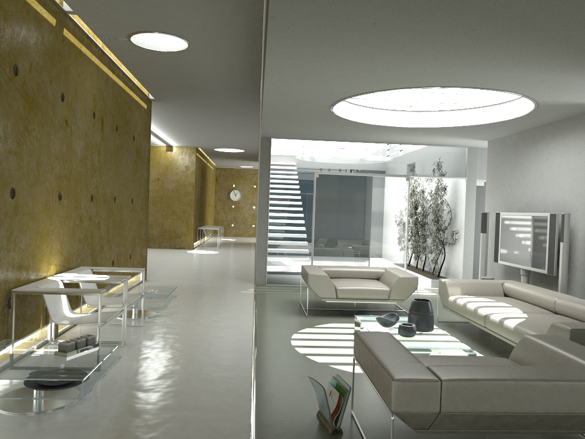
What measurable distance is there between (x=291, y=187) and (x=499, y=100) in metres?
3.89

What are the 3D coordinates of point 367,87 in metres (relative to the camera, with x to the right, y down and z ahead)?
(0.78, -1.38, 5.28)

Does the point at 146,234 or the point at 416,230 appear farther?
the point at 416,230

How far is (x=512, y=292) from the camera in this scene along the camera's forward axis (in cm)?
612

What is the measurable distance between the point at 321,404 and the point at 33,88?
142 inches

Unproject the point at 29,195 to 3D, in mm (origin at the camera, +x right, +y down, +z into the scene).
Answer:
(-2308, -213, 4444)

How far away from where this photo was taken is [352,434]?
3180 millimetres

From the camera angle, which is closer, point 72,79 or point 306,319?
point 72,79

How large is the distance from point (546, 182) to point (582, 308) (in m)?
2.58

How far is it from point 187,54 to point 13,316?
376 cm

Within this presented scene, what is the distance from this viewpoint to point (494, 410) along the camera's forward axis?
255cm

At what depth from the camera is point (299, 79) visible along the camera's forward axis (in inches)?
200

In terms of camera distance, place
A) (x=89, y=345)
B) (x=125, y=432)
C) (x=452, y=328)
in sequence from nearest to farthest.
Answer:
(x=125, y=432)
(x=89, y=345)
(x=452, y=328)

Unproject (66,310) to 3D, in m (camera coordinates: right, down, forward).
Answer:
(-2.07, 0.83, 4.65)

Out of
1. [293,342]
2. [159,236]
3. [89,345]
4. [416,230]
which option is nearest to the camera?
[89,345]

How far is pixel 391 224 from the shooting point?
9.44 m

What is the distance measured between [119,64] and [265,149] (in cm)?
304

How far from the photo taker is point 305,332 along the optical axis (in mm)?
5773

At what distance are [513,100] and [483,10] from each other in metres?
3.82

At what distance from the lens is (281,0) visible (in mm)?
3172

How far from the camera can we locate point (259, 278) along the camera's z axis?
932 centimetres

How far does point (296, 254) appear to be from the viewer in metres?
9.37

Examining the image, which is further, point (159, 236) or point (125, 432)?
point (159, 236)
